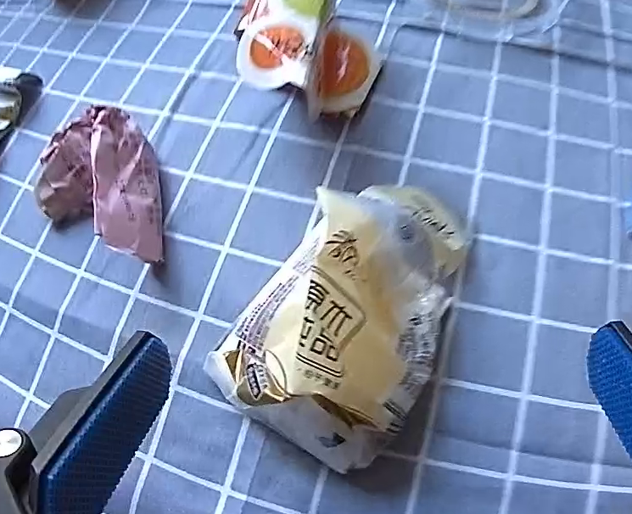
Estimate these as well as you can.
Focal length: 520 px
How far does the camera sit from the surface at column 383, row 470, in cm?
About 14.6 cm
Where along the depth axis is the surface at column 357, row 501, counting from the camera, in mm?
About 143 mm
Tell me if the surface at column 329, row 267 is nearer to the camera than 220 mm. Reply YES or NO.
YES
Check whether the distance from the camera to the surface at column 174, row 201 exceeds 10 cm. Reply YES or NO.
YES
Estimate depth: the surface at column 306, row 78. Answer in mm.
About 167 mm
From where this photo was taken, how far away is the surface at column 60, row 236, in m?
About 0.197 m
